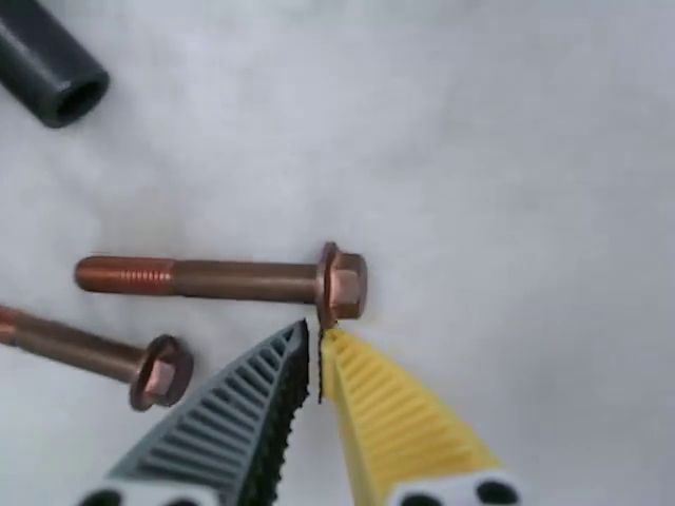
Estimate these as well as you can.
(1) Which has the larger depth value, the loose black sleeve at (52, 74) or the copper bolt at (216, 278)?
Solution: The copper bolt.
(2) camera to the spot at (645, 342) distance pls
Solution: About 14.4 cm.
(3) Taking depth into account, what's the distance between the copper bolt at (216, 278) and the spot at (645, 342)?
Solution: About 13.1 cm.
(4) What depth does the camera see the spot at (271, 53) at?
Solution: About 12.2 cm.
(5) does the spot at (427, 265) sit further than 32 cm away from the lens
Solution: No.
